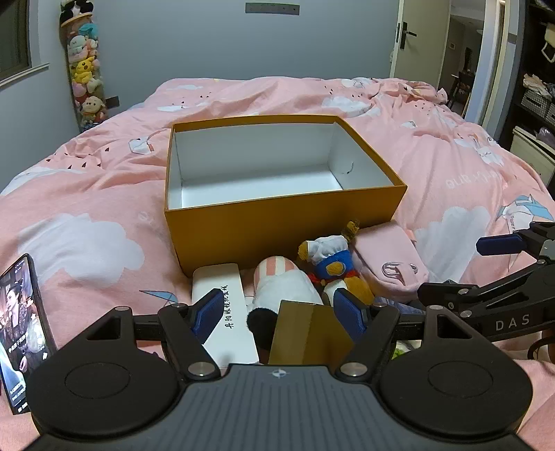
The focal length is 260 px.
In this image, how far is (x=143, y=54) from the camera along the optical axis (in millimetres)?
1407

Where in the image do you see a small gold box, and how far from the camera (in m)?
(305, 332), 0.170 m

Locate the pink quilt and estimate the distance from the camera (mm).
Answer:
(86, 195), 278 mm

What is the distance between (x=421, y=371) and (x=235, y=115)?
697 mm

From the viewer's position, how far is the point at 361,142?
37.9 cm

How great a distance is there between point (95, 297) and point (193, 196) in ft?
0.888

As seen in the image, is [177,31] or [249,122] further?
[177,31]

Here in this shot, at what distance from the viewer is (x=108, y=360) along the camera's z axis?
0.176 ft

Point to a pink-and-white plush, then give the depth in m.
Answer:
[285, 287], 0.249 m

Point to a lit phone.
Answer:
[21,329]

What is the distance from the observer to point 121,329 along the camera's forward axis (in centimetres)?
7.2

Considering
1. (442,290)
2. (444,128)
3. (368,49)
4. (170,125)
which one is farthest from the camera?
(368,49)

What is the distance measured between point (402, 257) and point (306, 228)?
4.72 inches

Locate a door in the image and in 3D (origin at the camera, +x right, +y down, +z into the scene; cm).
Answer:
(416, 38), at (113.2, -156.8, 144.0)

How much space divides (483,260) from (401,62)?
2082 millimetres

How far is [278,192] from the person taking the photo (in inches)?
17.35

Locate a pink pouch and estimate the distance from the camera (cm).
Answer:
(388, 266), 26.8 cm

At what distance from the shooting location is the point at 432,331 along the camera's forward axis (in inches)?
2.73

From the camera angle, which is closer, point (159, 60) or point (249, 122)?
point (249, 122)

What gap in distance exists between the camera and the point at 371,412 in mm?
43

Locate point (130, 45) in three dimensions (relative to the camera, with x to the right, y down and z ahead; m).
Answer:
(-1.101, -1.383, 1.314)

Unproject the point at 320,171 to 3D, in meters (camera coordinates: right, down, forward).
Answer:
(0.083, -0.114, 0.489)

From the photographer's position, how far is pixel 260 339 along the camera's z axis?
20.4 cm
